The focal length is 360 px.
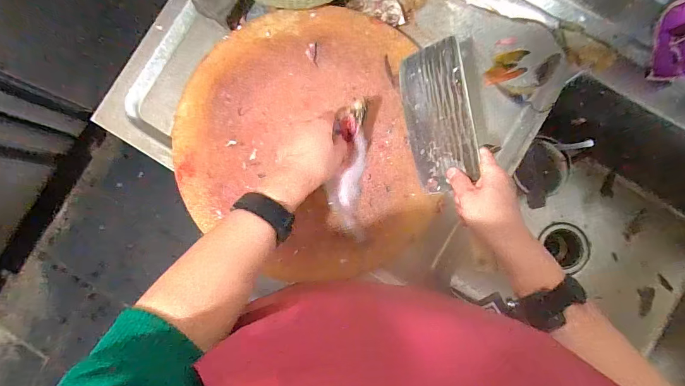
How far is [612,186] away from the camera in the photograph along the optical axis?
788mm

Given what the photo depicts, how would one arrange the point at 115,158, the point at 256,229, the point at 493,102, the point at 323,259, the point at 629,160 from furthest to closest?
the point at 115,158 > the point at 629,160 > the point at 493,102 > the point at 323,259 > the point at 256,229

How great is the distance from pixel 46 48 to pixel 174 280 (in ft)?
3.462

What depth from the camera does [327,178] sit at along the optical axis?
17.30 inches

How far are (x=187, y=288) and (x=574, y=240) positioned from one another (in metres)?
0.822

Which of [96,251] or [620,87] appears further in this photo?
[96,251]

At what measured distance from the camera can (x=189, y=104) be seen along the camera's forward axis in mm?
546

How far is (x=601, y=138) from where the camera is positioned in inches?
29.97

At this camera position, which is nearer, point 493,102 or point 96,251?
point 493,102

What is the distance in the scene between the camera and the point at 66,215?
1.381 metres

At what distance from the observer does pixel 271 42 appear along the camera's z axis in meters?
0.554

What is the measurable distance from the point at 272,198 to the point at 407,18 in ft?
1.304

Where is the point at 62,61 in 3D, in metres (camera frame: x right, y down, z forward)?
(-0.797, -0.375, 1.042)

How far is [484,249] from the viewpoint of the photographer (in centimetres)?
44.3

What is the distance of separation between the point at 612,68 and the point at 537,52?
130 mm

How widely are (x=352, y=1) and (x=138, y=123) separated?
40.0 centimetres

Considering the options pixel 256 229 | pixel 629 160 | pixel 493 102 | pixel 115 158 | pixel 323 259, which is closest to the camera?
pixel 256 229

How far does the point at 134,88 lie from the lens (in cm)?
59.7

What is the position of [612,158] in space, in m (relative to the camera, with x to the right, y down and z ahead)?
(0.579, -0.074, 0.765)

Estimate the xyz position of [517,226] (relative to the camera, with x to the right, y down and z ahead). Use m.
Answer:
(0.188, 0.036, 0.384)

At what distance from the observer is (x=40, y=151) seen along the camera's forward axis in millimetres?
1214

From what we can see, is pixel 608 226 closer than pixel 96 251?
Yes

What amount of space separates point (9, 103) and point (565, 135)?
56.33 inches
